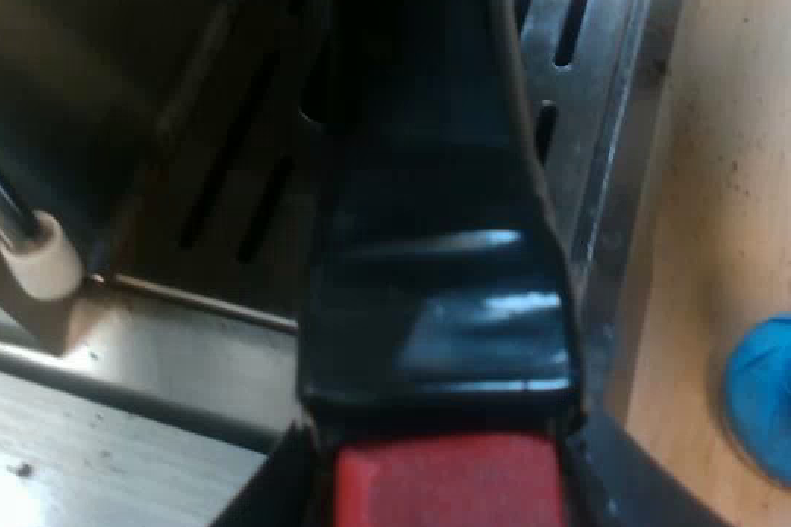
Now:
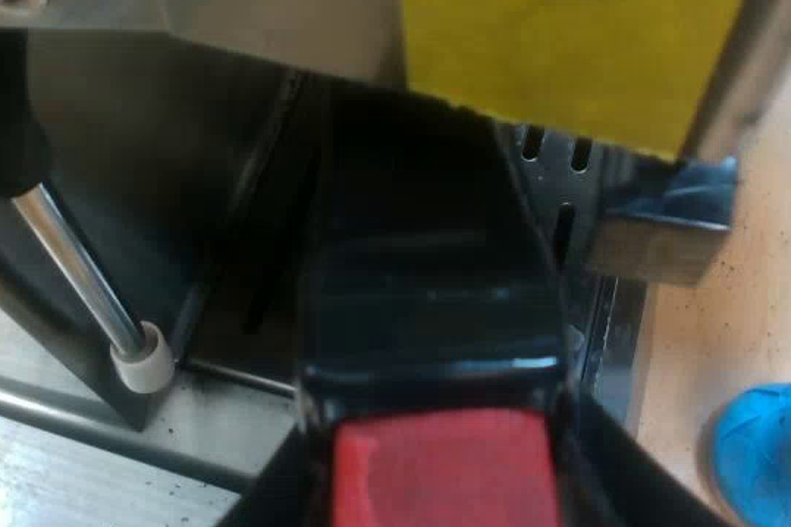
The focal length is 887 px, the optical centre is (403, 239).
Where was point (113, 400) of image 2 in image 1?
[19, 315]
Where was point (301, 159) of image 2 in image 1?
[253, 62]
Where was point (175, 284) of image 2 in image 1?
[99, 190]
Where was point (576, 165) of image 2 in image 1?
[563, 62]
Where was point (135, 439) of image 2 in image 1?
[54, 366]
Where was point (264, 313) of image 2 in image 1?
[205, 227]
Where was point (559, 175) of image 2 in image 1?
[545, 74]
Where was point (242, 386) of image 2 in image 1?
[177, 307]
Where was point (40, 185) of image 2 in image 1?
out of view
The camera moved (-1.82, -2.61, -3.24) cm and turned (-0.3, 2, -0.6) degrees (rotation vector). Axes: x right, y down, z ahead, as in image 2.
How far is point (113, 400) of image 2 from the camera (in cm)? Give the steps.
In image 1: (19, 315)
Lens distortion: small
With the camera's turn undone = (19, 315) rotated by (0.3, -2, 0.6) degrees = (-19, 307)
Parallax in x = -19 - 113 = -132 px
Pixels from centre = -19 - 403 = -422 px
Depth = (focal length * move right - pixels from centre * move ahead) / parallax = (887 * (-1.82) - (-422) * (-3.24)) / (-132) = (-1614.34 - 1367.28) / (-132) = -2981.62 / (-132) = 22.6 cm
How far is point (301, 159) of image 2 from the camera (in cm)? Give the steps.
In image 1: (253, 62)
Lens distortion: small
With the camera's turn undone = (253, 62) rotated by (0.3, -2, 0.6) degrees = (223, 54)
Parallax in y = 54 - 159 = -105 px
Pixels from centre = 54 - 239 = -185 px
Depth = (focal length * move down - pixels from centre * move ahead) / parallax = (887 * (-2.61) - (-185) * (-3.24)) / (-105) = (-2315.07 - 599.4) / (-105) = -2914.47 / (-105) = 27.8 cm
